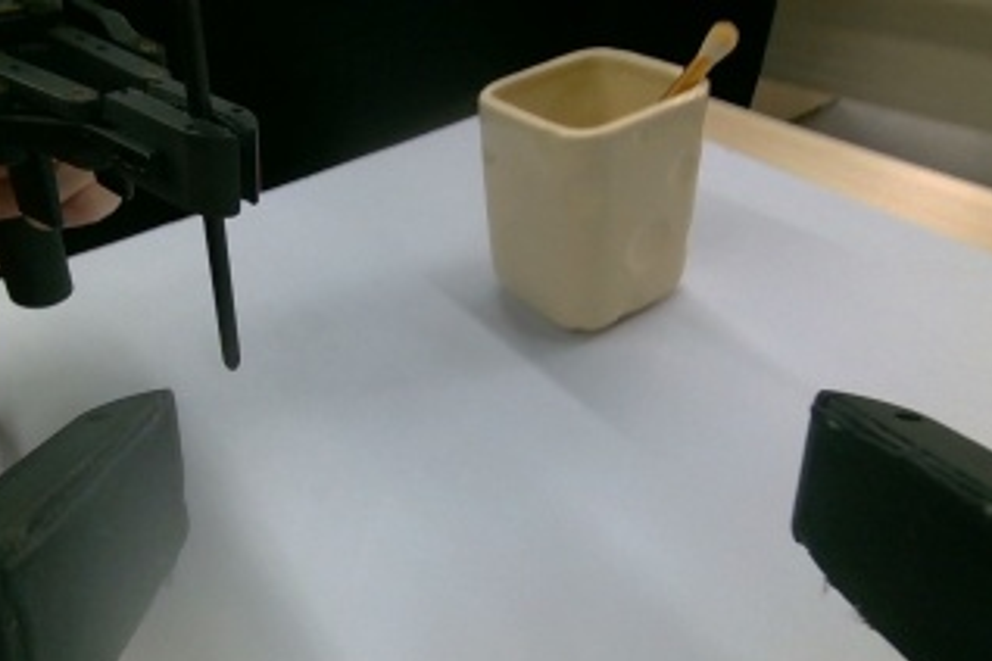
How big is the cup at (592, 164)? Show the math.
True span ~ 13.9 cm
Edges: (592, 48), (592, 328)
Span in the image = 328 - 48 = 280 px
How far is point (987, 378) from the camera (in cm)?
28.6
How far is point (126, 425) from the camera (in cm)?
8.0
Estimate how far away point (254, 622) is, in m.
0.251
